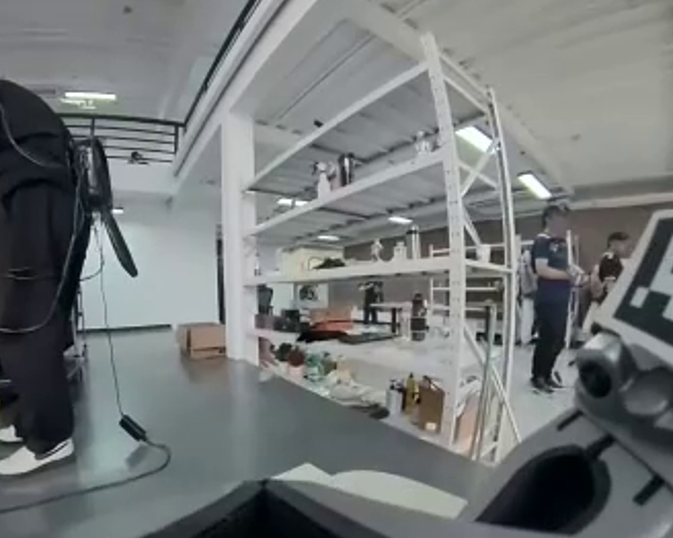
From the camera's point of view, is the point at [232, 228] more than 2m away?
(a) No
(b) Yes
(b) Yes
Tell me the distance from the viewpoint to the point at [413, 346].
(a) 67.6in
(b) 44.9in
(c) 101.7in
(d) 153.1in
(a) 67.6in
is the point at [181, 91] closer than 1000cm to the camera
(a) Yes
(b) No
(a) Yes
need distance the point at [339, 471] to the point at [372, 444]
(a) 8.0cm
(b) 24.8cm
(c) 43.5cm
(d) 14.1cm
(b) 24.8cm
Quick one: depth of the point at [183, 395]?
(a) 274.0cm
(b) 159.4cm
(b) 159.4cm
